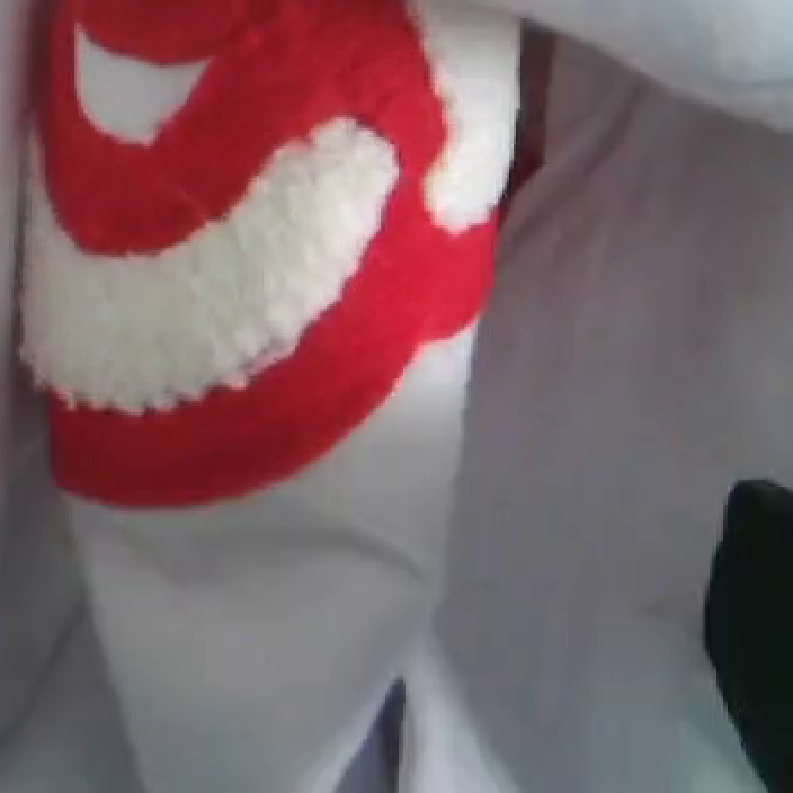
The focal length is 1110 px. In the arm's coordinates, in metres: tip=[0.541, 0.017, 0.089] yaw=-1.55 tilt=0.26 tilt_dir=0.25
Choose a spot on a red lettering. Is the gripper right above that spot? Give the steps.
Red lettering: pixel (242, 442)
Going straight down, the gripper lands at: (250, 572)
Offset right in the image ≈ -0.002 m
Offset up in the image ≈ 0.016 m
Image right, in the arm's axes = (cos(yaw), sin(yaw)) = (cos(-1.55), sin(-1.55)) = (0.021, -1.000)
Image up, in the arm's axes = (-sin(yaw), cos(yaw)) = (1.000, 0.021)
Move = offset right × image right + offset up × image up = -0.002 × (0.021, -1.000) + 0.016 × (1.000, 0.021) = (0.016, 0.002) m
New position = tip + move = (0.541, 0.017) + (0.016, 0.002) = (0.557, 0.019) m
Distance to move = √(0.016² + 0.002²) = 0.016 m
Lined up (within 0.02 m)? 0.016 < 0.02, so yes
